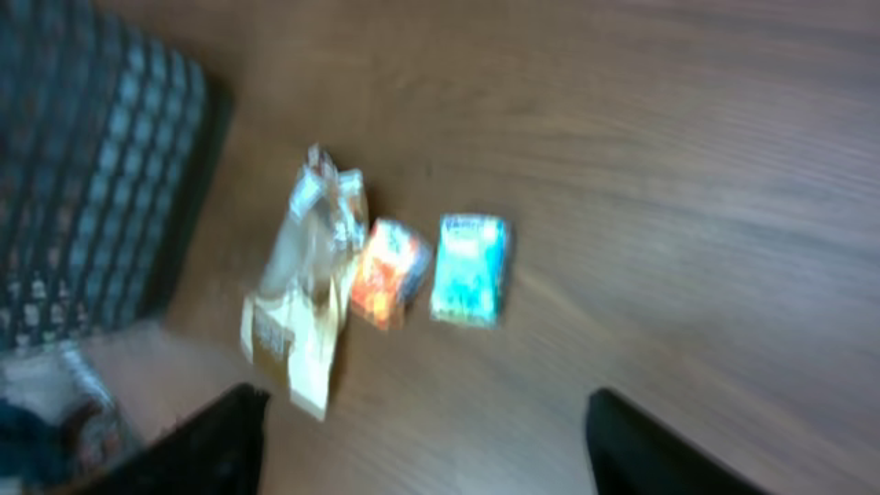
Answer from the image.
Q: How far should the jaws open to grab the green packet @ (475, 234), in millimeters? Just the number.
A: 53
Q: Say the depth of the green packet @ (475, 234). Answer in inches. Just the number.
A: 13
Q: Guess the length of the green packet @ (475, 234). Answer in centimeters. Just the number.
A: 9
